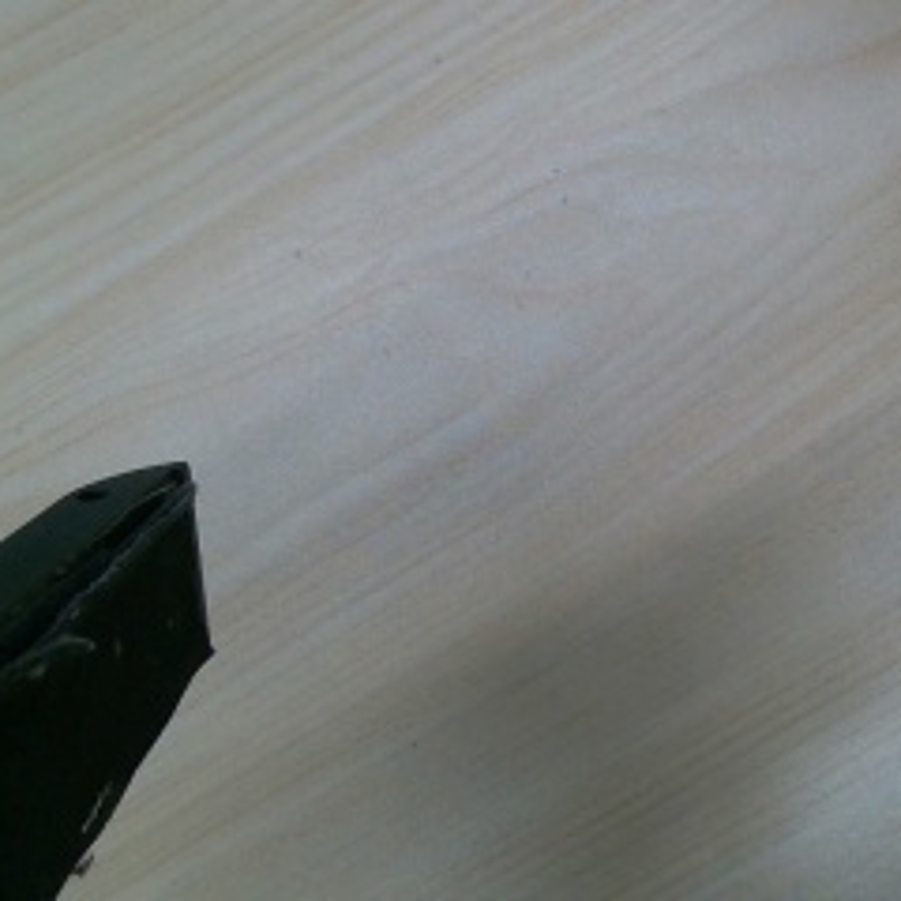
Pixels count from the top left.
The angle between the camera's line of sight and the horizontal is 75°.
